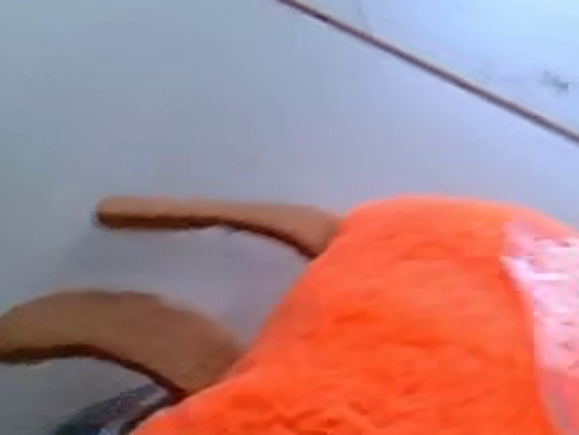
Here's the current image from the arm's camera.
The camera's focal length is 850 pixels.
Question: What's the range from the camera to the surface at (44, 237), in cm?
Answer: 12.2 centimeters.

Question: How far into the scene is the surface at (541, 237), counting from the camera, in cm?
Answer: The surface at (541, 237) sits about 9.6 centimeters away.

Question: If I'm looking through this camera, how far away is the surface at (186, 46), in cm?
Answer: Roughly 15.7 centimeters.

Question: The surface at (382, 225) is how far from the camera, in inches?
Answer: Maybe 3.9 inches.

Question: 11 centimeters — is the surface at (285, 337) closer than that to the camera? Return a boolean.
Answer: true

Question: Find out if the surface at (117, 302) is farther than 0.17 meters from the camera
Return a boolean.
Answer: false

